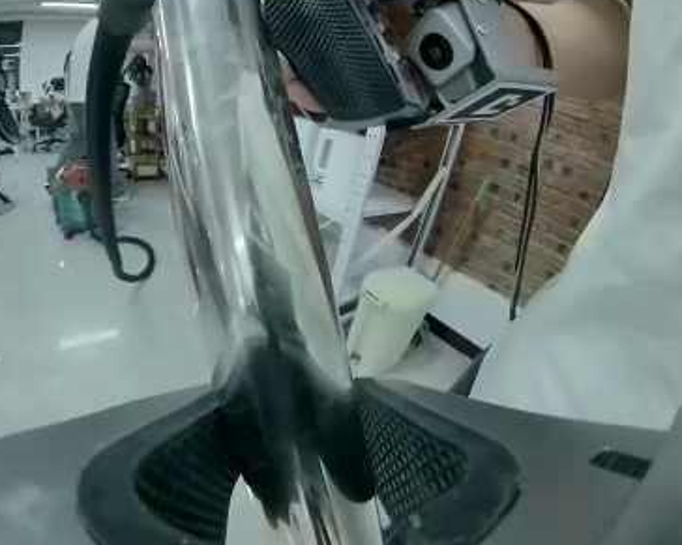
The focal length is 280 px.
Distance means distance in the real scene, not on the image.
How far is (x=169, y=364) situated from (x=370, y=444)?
110.0 centimetres

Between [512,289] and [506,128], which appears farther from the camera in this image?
[512,289]

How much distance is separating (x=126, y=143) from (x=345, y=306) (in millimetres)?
3213

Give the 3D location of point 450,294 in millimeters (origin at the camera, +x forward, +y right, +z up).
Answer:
(1433, 558, -118)

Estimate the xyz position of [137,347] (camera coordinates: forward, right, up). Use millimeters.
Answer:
(937, -790, -318)

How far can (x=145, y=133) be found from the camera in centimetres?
245.6

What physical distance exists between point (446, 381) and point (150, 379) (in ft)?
3.988

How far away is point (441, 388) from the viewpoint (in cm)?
120.3

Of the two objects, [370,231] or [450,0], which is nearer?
[450,0]

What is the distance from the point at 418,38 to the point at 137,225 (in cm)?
216.4

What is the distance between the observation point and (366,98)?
0.417 ft

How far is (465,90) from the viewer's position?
11.4 centimetres

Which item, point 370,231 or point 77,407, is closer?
point 77,407

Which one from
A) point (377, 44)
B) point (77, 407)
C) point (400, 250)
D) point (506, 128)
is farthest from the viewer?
point (400, 250)

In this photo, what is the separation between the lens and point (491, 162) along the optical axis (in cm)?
116.9

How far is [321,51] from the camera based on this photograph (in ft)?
0.375

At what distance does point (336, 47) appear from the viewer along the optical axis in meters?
0.115

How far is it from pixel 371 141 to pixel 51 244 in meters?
1.945

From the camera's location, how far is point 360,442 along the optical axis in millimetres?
98

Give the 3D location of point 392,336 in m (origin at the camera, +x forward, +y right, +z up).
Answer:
(1.081, 0.197, -0.242)

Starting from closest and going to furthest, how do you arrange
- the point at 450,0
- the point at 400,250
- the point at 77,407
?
1. the point at 450,0
2. the point at 77,407
3. the point at 400,250

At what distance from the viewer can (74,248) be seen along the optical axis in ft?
4.127

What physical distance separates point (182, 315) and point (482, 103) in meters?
1.323
